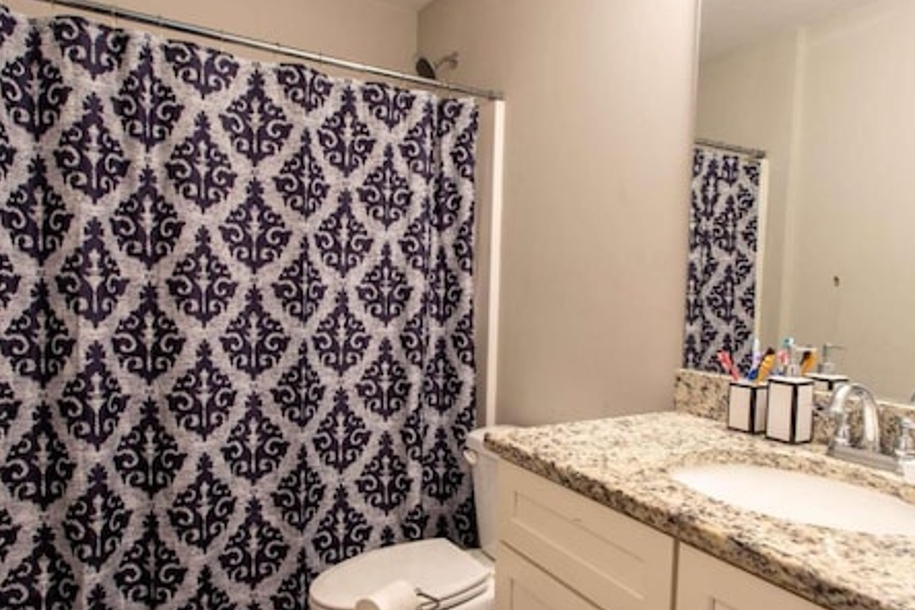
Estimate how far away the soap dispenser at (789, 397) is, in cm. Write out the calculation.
Edges: (804, 351), (800, 444)
Actual span ≈ 18.1 cm
Apparent span = √((804 - 800)² + (444 - 351)²) = 93 px
Focal length ≈ 590 px
Distance from the camera = focal length · actual span / apparent span = 590 · 18.1 / 93 = 114.8 cm
